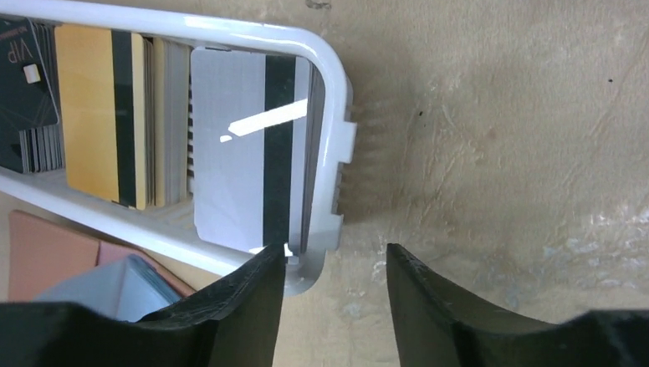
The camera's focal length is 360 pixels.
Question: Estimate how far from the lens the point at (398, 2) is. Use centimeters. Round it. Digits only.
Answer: 15

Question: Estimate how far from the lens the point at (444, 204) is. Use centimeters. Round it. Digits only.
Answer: 16

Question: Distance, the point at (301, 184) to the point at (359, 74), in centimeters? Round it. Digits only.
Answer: 6

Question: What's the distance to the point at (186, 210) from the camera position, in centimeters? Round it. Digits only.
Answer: 20

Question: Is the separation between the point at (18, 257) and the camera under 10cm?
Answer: No

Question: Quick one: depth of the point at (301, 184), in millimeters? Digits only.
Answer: 144

